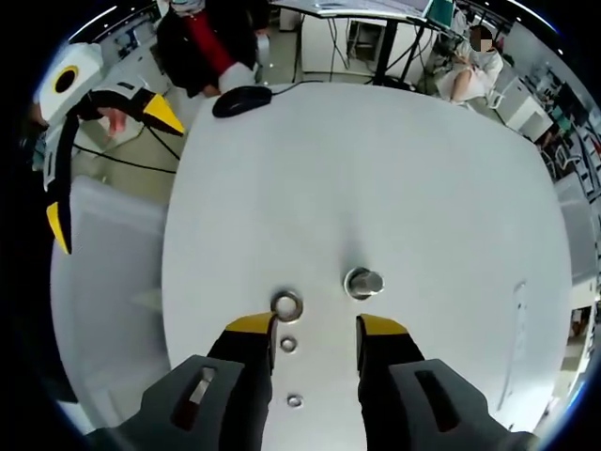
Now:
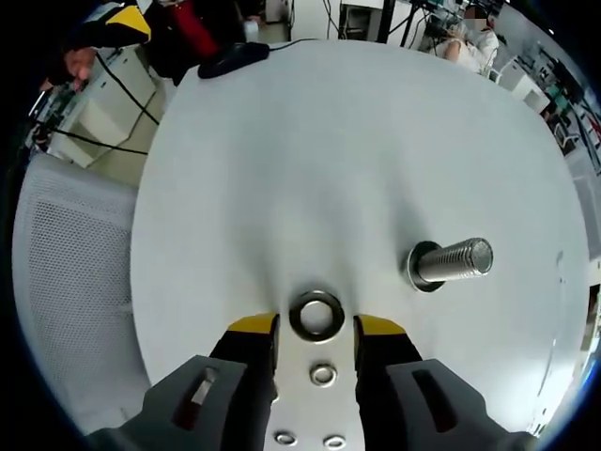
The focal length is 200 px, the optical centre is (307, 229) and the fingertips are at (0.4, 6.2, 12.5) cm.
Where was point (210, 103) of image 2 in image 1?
[224, 146]
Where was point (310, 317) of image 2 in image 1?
[282, 307]
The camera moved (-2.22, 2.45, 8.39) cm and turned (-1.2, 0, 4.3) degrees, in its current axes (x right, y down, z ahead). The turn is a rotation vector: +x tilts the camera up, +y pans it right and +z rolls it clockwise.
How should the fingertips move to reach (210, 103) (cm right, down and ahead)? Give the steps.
Same point in image 1: (224, 146)
Lens distortion: too large to triangulate
Depth by eye ≈ 18.0 cm
Right of the camera ≈ -11.3 cm
Down from the camera ≈ -14.8 cm
From the fingertips = (right, down, depth) - fingertips = (-11.3, -14.8, 18.0) - (0.4, 6.2, 12.5) = (-11.7, -21.0, 5.5) cm
Between the fingers? no
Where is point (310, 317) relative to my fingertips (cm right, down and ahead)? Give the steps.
Same point in image 1: (282, 307)
Lens distortion: small
With the camera's turn undone = (282, 307) rotated by (1.2, 0, -4.3) degrees = (288, 304)
Shift in x = 288 - 310 = -22 px
Pixels from centre = 288 - 307 = -19 px
Depth = (focal length * move right - pixels from centre * move ahead) / shift = (200 * (-2.22) - (-19) * 8.39) / (-22) = (-444 - (-159.41)) / (-22) = -284.59 / (-22) = 12.9 cm
Right of the camera ≈ 0.2 cm
Down from the camera ≈ 6.2 cm
From the fingertips = (right, down, depth) - fingertips = (0.2, 6.2, 12.9) - (0.4, 6.2, 12.5) = (-0.2, 0.0, 0.4) cm
Between the fingers? yes
